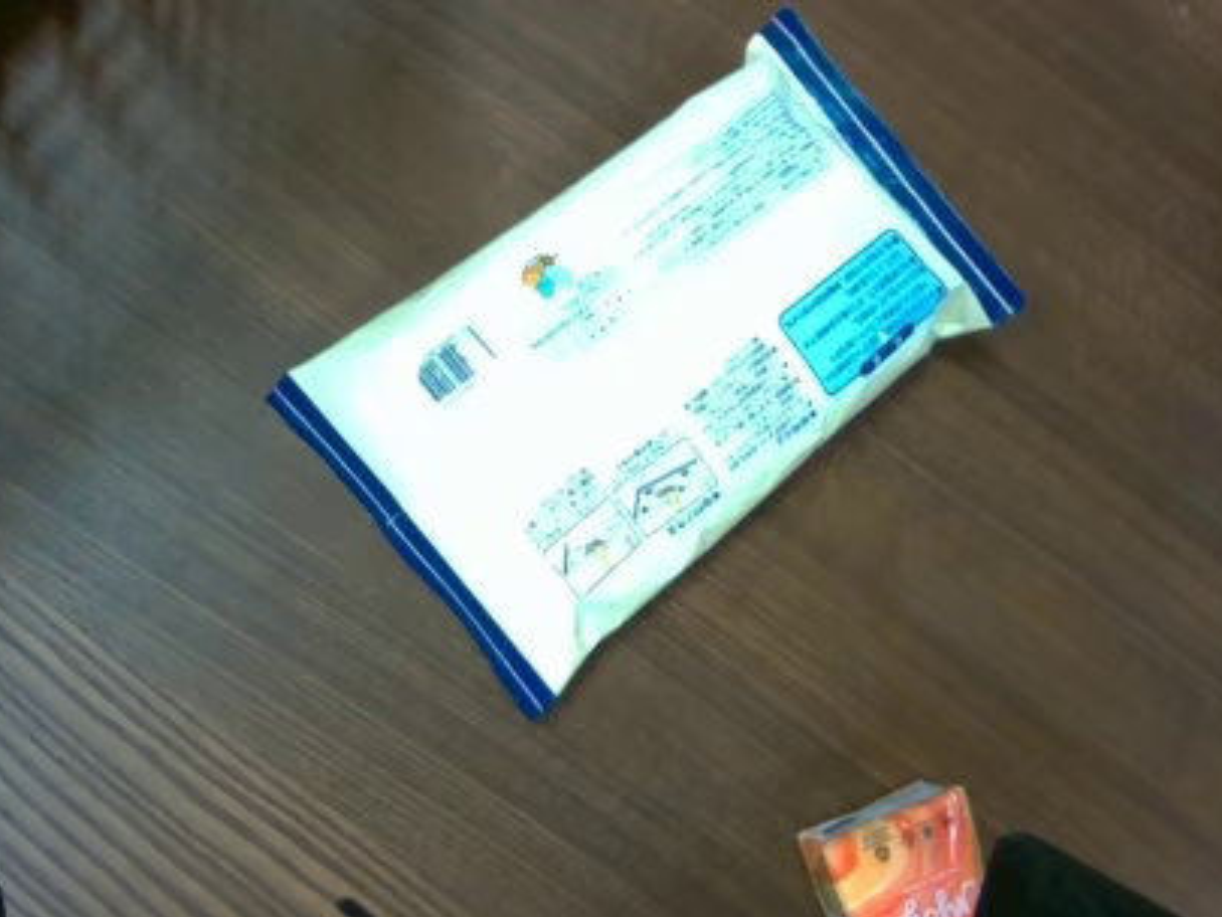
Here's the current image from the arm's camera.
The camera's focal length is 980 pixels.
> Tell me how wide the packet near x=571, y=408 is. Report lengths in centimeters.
~12.3 cm
